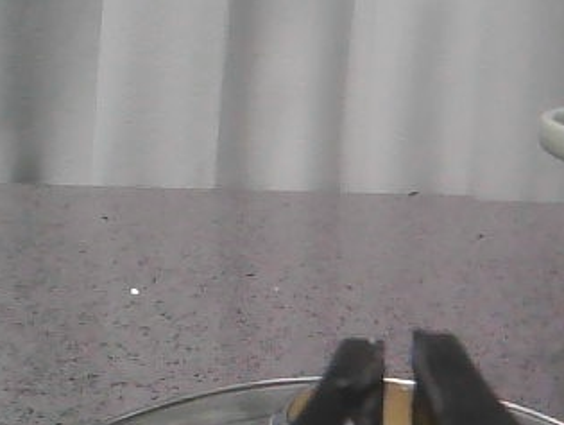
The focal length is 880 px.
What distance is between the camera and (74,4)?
65.8cm

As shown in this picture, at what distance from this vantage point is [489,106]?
2.163ft

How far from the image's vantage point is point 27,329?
1.437ft

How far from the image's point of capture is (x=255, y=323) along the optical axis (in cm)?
44.7

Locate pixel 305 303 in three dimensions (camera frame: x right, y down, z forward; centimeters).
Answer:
(1.2, 4.8, 47.1)

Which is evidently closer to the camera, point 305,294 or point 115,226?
point 305,294

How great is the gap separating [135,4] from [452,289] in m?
0.31

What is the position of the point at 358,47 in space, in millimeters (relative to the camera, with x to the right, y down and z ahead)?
(58, -125, 664)

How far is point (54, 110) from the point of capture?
0.68 metres

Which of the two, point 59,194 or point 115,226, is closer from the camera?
point 115,226

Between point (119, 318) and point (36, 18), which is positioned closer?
point (119, 318)

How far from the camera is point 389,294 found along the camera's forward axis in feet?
1.60

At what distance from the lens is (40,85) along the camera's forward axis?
0.67 meters

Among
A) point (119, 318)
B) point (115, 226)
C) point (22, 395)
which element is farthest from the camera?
point (115, 226)

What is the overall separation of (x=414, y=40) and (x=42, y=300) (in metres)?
0.33

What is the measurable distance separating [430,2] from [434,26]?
0.057 feet

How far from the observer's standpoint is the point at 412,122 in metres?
0.67

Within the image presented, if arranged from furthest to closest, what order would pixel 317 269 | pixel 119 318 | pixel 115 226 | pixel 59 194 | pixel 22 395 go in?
pixel 59 194 → pixel 115 226 → pixel 317 269 → pixel 119 318 → pixel 22 395

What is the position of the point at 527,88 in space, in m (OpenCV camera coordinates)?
(0.186, -0.094, 0.651)

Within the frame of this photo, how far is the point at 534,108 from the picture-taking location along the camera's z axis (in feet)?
2.15

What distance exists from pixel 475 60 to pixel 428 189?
109 mm

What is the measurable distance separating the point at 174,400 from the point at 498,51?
1.307 feet

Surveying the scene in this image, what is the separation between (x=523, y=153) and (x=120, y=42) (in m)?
0.31
